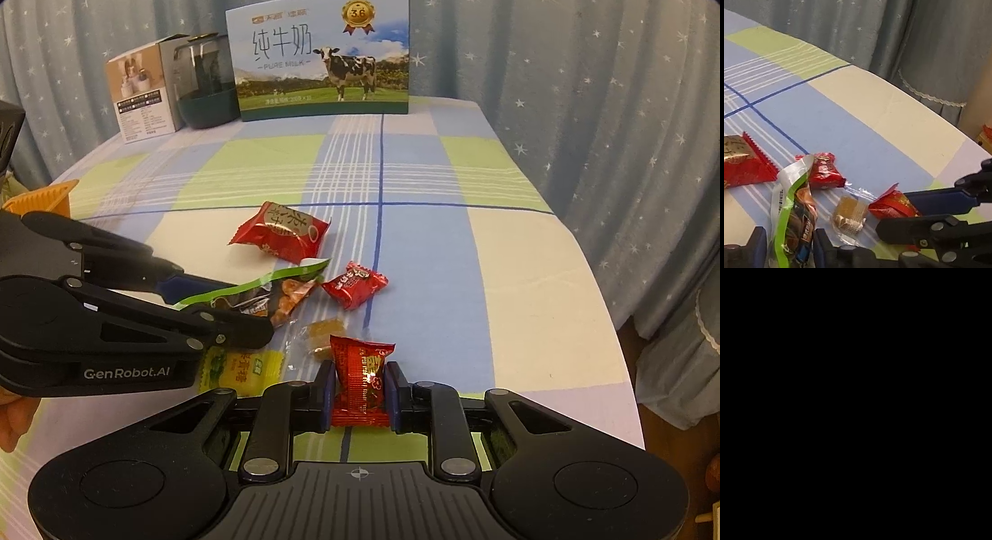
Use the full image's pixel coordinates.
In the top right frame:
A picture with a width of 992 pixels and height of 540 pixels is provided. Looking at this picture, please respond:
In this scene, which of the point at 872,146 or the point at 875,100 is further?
the point at 875,100

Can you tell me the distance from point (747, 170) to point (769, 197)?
0.026 meters

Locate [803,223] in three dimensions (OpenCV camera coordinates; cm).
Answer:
(-2.8, 4.8, 14.5)

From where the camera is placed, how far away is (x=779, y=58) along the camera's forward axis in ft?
1.147

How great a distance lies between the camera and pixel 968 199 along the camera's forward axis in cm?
17.1

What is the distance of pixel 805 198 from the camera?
158mm

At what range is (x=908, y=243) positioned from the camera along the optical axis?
168 mm

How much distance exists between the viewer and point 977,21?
1030mm

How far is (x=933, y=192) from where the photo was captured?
187 millimetres

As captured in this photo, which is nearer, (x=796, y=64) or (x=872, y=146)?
(x=872, y=146)

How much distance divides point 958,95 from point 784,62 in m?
1.102

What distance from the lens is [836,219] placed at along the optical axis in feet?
0.602

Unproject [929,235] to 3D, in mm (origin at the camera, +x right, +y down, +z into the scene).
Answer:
(42, 55, 150)

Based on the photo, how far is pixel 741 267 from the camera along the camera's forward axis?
3.34 inches

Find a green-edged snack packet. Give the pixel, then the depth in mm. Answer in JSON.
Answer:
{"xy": [794, 229], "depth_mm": 140}

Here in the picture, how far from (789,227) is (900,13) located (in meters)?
1.252

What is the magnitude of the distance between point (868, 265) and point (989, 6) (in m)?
1.208

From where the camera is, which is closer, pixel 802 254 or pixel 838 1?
pixel 802 254
